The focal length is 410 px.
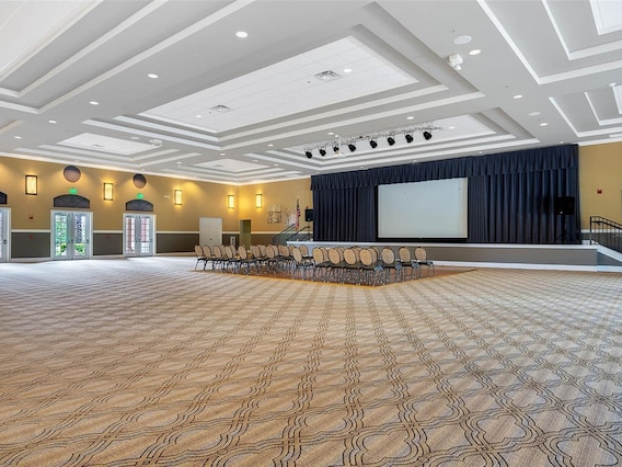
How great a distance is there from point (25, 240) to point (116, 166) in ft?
15.4

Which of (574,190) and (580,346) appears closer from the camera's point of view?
(580,346)

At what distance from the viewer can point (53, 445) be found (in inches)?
92.7

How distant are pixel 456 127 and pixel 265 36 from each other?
831 centimetres

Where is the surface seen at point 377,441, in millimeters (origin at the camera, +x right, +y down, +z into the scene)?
(394, 1237, 2464)

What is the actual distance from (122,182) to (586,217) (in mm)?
18543

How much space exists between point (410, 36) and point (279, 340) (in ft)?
16.3

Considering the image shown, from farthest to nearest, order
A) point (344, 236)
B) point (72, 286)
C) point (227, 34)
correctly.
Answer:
point (344, 236) → point (72, 286) → point (227, 34)

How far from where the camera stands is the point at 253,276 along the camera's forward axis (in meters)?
11.4

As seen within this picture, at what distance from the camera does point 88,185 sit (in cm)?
1772

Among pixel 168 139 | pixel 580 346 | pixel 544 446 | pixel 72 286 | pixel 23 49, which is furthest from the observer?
pixel 168 139

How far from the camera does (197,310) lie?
6.43 m

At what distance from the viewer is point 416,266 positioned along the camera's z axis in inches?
452

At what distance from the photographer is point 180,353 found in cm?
420

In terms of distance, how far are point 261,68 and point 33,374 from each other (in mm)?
6208

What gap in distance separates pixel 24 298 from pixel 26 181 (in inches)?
429

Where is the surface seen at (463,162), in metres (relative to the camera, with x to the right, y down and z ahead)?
(5.76, -2.67, 15.69)

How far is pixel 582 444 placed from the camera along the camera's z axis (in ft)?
8.07

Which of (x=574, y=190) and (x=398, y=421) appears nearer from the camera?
(x=398, y=421)

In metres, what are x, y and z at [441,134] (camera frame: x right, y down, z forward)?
(4.27, -3.24, 13.55)

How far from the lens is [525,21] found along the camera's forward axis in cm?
601

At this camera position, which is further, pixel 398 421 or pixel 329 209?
pixel 329 209

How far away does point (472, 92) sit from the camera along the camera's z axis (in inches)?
349
